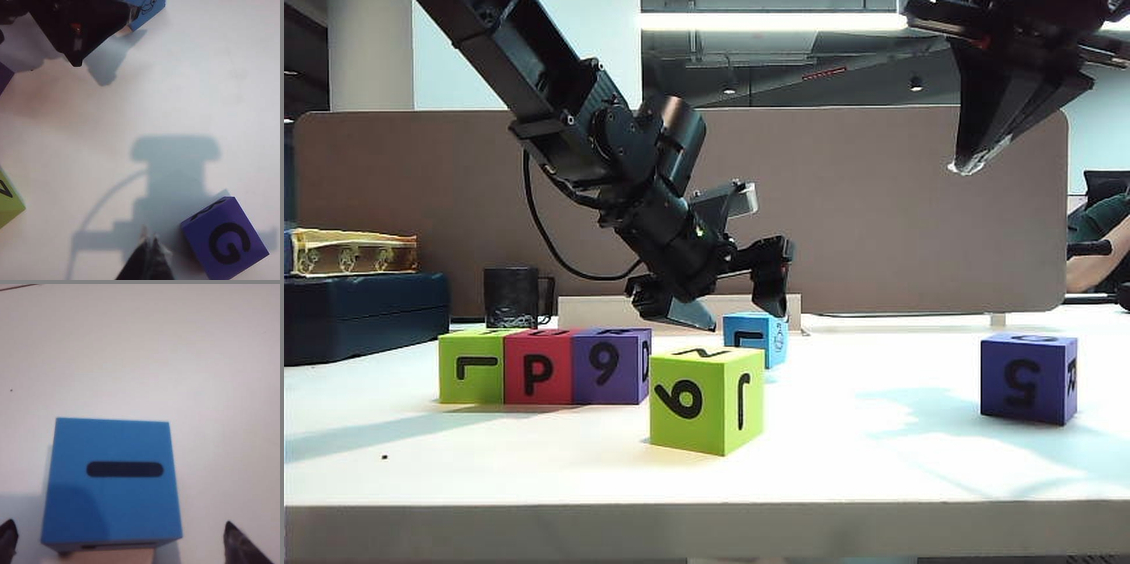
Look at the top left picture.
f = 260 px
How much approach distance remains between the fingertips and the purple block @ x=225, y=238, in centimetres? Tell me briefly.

The axial distance from the jaws to the purple block @ x=225, y=238 is 8 centimetres.

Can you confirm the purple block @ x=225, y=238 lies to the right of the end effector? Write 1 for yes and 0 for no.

1

